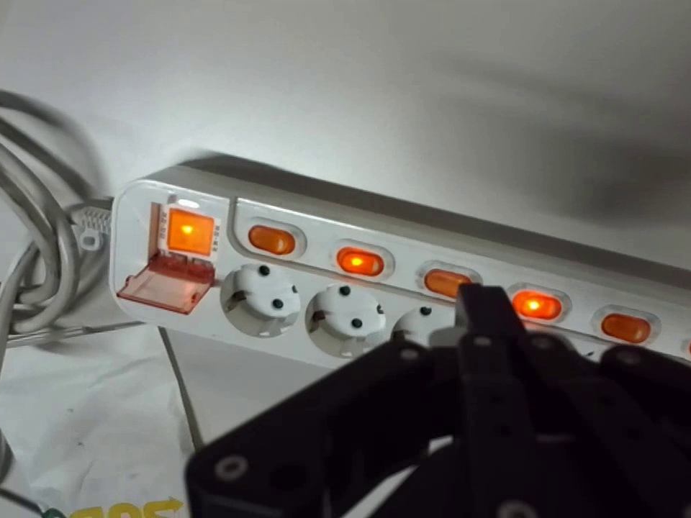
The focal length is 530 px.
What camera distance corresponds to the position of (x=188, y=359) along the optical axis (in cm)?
32.5

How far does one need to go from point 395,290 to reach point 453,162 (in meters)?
0.070

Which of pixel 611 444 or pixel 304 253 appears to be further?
pixel 304 253

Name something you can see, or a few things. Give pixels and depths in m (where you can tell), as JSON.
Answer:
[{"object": "raised clear cover", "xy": [169, 283]}, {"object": "lit main switch", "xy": [189, 232], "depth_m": 0.257}]

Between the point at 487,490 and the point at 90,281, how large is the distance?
29.0 centimetres

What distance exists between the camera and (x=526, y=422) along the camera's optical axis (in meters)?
0.089

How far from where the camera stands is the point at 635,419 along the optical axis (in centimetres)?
8.9

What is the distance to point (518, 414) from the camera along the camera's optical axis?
0.091m

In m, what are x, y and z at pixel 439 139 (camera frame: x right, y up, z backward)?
(0.046, 0.059, -0.255)

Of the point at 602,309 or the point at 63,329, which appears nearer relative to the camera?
the point at 602,309

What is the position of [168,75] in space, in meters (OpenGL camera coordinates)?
(-0.086, 0.090, -0.268)

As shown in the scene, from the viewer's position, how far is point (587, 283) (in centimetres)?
23.2

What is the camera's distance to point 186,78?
0.267m

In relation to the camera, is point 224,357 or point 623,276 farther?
point 224,357

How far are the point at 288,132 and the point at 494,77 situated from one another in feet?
0.339

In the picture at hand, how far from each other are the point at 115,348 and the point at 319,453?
26.6cm

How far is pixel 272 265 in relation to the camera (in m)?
0.253

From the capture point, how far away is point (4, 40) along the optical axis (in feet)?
0.904
